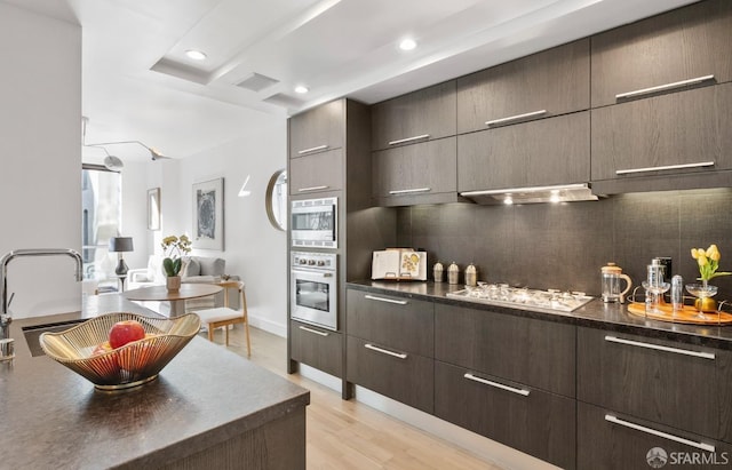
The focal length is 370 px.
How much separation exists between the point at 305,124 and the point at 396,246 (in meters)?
1.31

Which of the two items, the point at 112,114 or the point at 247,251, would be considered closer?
the point at 112,114

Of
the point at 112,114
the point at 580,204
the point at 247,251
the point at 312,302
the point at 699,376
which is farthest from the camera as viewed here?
the point at 247,251

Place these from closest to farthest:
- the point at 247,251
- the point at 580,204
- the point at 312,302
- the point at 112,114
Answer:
1. the point at 580,204
2. the point at 312,302
3. the point at 112,114
4. the point at 247,251

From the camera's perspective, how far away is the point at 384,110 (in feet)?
9.59

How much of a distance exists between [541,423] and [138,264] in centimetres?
778

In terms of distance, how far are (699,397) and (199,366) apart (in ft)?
6.06

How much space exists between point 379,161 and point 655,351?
208 cm

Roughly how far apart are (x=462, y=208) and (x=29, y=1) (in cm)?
270

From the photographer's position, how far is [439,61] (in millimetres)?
2252

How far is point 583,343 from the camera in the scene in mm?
1735

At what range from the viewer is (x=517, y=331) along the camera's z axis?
1950 mm

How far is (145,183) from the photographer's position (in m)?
7.52

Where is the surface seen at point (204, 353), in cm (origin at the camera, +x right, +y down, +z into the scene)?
(-53, 39, 122)

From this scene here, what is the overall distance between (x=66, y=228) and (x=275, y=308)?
293 centimetres

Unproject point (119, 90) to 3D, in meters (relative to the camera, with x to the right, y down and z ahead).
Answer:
(-2.19, -1.28, 3.32)

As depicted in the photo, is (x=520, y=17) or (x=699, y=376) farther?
(x=520, y=17)

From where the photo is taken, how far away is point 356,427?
250 centimetres

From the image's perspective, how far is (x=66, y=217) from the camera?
1926mm

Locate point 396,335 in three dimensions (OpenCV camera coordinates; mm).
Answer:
(204, 678, 2518)

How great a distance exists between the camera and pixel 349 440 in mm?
2346

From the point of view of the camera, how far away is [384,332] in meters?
2.59

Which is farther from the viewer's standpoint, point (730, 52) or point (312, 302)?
point (312, 302)
